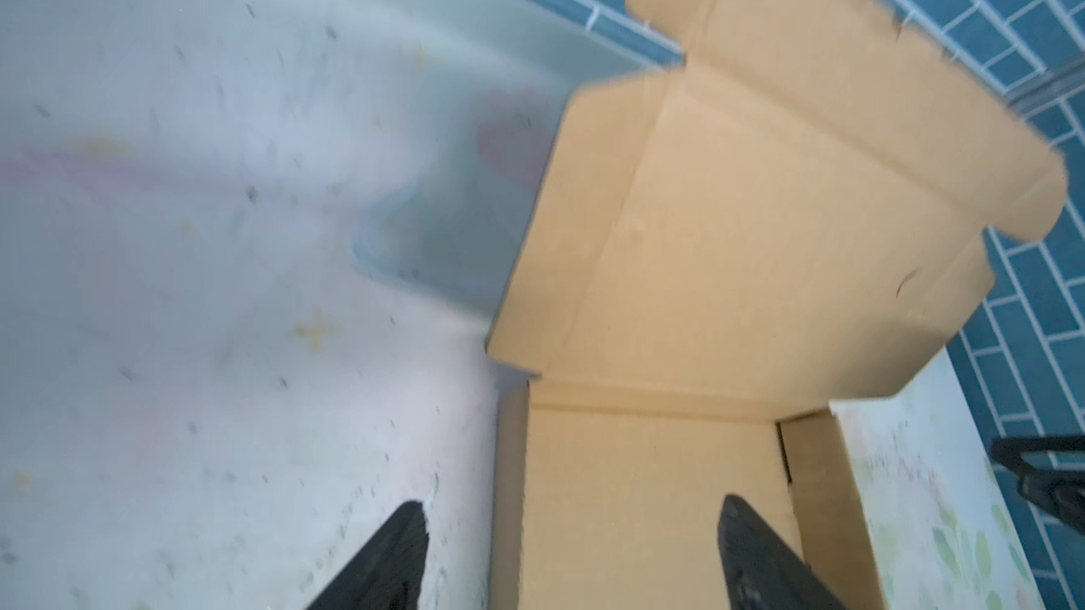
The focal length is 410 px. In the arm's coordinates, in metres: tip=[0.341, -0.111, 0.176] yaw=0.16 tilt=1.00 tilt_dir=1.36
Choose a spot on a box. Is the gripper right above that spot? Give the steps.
Box: at (752, 266)
Spot straight below the gripper: (415, 500)
Error right in the picture ≈ 0.140 m
Error up in the picture ≈ 0.107 m
Picture right, in the arm's axes = (cos(yaw), sin(yaw)) = (cos(0.16), sin(0.16)) = (0.987, 0.159)
Picture up, in the arm's axes = (-sin(yaw), cos(yaw)) = (-0.159, 0.987)
Move = error right · picture right + error up · picture up = 0.140 · (0.987, 0.159) + 0.107 · (-0.159, 0.987) = (0.121, 0.128) m
Goal = tip + move = (0.341, -0.111) + (0.121, 0.128) = (0.462, 0.017) m
Distance to move = √(0.121² + 0.128²) = 0.176 m
Lined up (within 0.02 m)? 0.176 ≥ 0.02, so no
